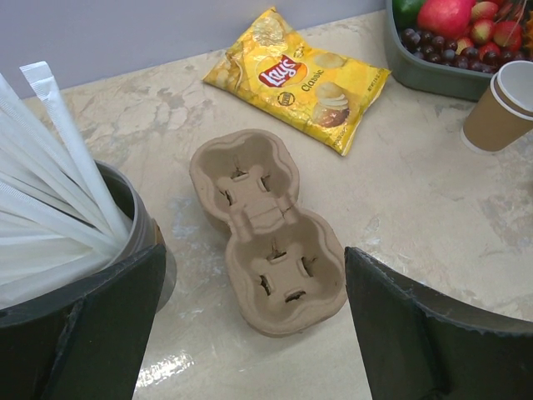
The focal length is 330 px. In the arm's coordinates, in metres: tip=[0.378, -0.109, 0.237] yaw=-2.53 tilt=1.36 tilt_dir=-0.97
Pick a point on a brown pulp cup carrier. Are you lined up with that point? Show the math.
Brown pulp cup carrier: at (284, 252)
Spot straight below the gripper: (253, 316)
Gap right in the picture ~ 0.031 m
Gap up in the picture ~ 0.070 m
Picture right, in the arm's axes = (cos(yaw), sin(yaw)) = (cos(-2.53), sin(-2.53)) = (-0.819, -0.574)
Picture up, in the arm's axes = (-sin(yaw), cos(yaw)) = (0.574, -0.819)
Move = gap right * picture right + gap up * picture up = 0.031 * (-0.819, -0.574) + 0.070 * (0.574, -0.819) = (0.015, -0.075) m
Target = tip + move = (0.378, -0.109) + (0.015, -0.075) = (0.393, -0.184) m
Length of the move = sqrt(0.015**2 + (-0.075)**2) = 0.076 m
Lined up (within 0.02 m)? 0.076 >= 0.02, so no
